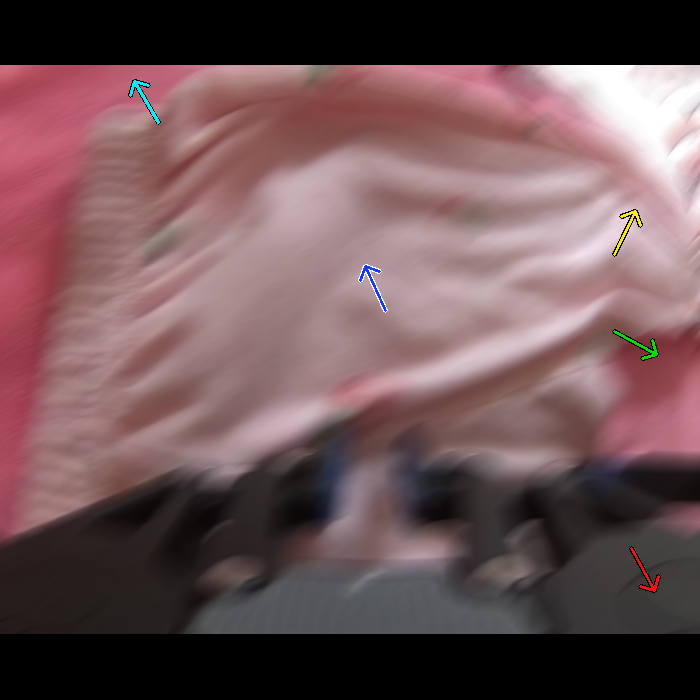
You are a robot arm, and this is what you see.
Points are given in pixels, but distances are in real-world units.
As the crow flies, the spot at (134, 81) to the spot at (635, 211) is 359 mm.
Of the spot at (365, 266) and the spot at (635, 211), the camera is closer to the spot at (365, 266).
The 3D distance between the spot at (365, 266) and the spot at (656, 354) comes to 228 mm.
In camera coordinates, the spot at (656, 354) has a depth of 269 mm.
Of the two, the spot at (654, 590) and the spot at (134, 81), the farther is the spot at (134, 81).
